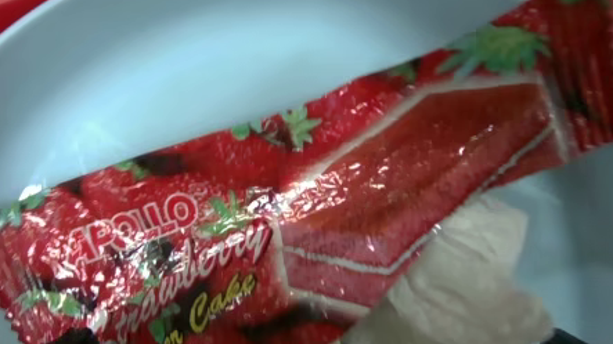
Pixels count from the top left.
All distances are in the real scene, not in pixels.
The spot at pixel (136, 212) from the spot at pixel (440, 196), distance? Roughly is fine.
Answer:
6 centimeters.
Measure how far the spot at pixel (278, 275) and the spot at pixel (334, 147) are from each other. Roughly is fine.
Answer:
3 centimeters.
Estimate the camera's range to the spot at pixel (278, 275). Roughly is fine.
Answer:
9 centimeters.
